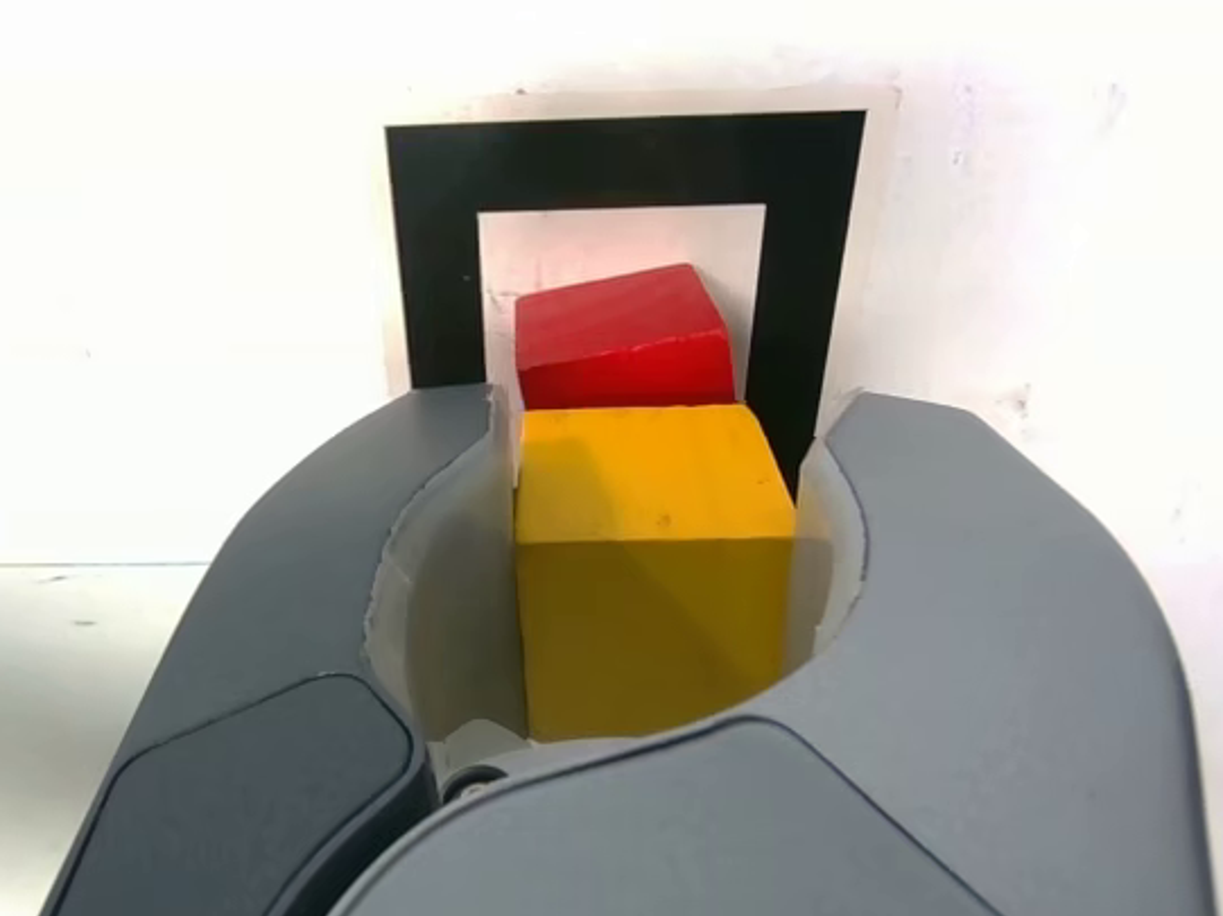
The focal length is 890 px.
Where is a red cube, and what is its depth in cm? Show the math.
Location: (638, 338)
Opposite edges: (515, 341), (727, 333)
Size in pixels = √((727 - 515)² + (341 - 333)²) = 212 px
Real size ≈ 4.2 cm
Depth = focal length × real size / size in pixels = 890 × 4.2 / 212 = 17.6 cm
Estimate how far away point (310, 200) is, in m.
0.187
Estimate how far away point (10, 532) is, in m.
0.235
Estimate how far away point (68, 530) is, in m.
0.234
